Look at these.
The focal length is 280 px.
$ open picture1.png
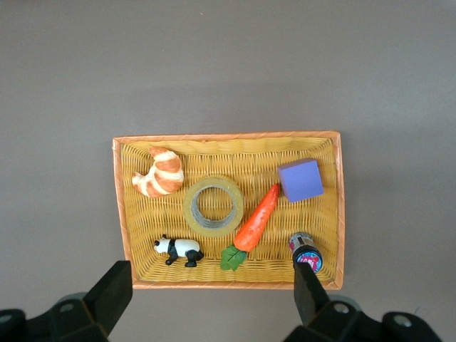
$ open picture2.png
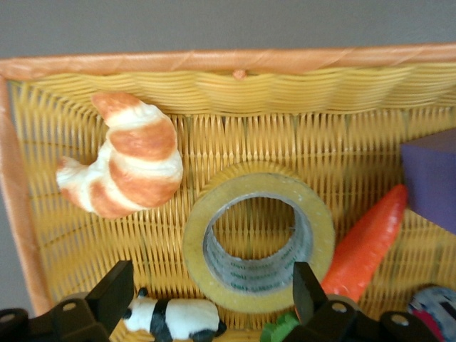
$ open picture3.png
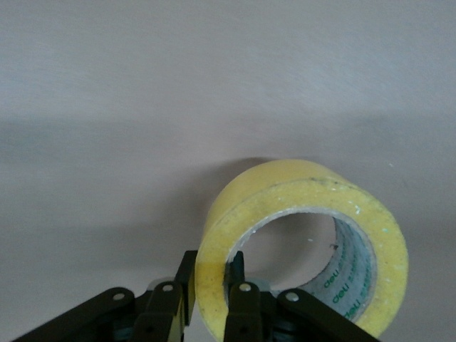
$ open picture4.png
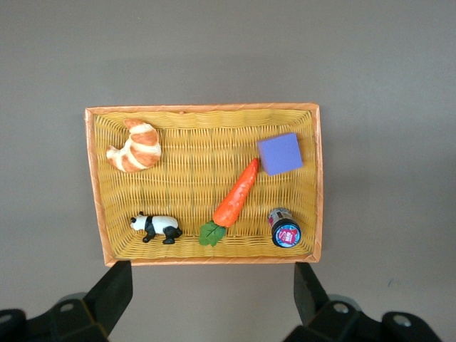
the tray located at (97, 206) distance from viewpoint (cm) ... 48
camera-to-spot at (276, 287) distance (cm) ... 58
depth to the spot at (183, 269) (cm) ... 57
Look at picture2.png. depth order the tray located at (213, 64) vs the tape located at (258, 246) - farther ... tape
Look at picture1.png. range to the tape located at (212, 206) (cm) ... 55
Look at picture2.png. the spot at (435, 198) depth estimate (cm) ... 20
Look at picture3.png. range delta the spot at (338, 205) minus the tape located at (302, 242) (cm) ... -8
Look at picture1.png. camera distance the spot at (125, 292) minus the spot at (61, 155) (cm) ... -42
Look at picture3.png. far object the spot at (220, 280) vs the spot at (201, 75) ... spot at (201, 75)
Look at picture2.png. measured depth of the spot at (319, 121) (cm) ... 23
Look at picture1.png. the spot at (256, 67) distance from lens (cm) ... 51
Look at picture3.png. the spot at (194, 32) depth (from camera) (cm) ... 18
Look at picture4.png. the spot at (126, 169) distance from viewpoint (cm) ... 49
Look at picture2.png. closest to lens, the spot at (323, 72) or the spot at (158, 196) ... spot at (323, 72)
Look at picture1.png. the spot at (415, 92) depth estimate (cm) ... 51
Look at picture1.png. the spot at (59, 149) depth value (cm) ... 56
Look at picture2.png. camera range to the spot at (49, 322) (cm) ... 10
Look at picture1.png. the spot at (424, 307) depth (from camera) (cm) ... 56
